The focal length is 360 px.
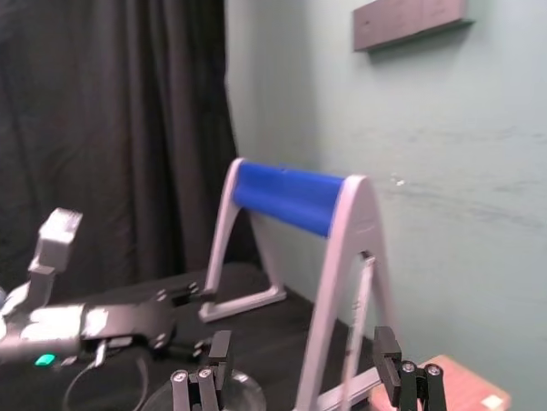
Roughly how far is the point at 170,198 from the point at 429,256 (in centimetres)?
73.4

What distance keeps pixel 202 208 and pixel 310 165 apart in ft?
1.122

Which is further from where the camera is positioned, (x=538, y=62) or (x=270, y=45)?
(x=270, y=45)

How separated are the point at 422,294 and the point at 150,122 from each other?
0.844 m

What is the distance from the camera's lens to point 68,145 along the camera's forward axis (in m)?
1.137

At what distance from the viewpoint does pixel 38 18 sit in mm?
1062

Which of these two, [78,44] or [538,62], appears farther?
[78,44]

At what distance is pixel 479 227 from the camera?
25.17 inches

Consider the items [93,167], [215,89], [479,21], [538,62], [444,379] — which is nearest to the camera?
[444,379]

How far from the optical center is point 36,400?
0.449m

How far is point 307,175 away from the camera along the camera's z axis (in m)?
0.438

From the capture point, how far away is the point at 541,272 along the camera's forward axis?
0.558 metres

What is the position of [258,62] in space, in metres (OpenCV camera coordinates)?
(-0.051, -0.492, 1.241)

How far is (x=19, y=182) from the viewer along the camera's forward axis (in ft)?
3.706

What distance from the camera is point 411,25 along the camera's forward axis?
663 mm

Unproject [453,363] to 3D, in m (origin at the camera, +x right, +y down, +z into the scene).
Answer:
(0.209, 0.183, 0.401)

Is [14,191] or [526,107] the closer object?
[526,107]

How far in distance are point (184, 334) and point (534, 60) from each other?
27.20 inches

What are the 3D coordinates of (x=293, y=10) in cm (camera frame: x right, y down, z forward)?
(5.9, -55.7, 102.9)

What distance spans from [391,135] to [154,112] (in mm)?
660

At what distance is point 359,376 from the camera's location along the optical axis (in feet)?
1.456

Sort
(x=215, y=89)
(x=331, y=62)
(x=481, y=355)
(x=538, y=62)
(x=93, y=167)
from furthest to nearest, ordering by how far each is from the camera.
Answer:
(x=93, y=167) > (x=215, y=89) > (x=331, y=62) > (x=481, y=355) > (x=538, y=62)

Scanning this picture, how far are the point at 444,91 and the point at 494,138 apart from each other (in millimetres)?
133
